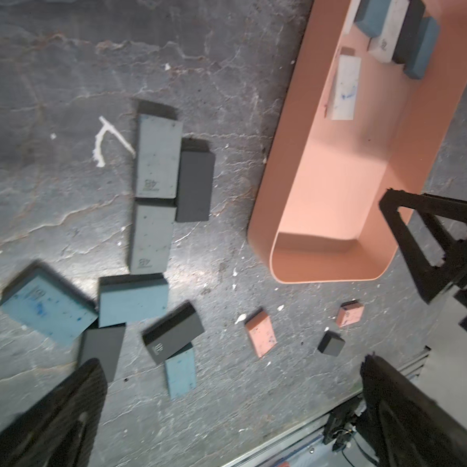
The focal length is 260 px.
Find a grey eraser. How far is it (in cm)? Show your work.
Position in the image: (160, 131)
Opposite edges: (137, 155), (179, 157)
Apparent size = sqrt((179 - 137)^2 + (157 - 155)^2) = 42 px
Real size: about 2.4 cm
Distance from the camera = focal length * real size / apparent size = 260 * 2.4 / 42 = 14.9 cm
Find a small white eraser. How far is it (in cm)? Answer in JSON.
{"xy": [341, 103], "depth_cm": 21.4}
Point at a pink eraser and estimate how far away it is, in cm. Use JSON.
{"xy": [260, 331], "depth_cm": 26.0}
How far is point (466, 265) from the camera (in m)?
0.155
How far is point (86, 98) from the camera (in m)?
0.135
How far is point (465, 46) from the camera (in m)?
0.249
